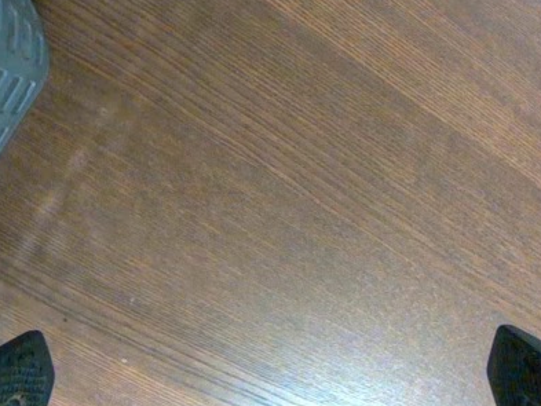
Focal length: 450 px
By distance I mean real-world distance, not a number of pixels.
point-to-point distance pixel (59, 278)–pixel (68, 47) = 16.4 cm.
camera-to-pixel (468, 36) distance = 33.8 cm.
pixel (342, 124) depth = 33.4 cm.
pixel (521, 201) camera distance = 35.7 cm.
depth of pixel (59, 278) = 32.4 cm.
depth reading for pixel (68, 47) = 30.7 cm.
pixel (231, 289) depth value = 33.9 cm.
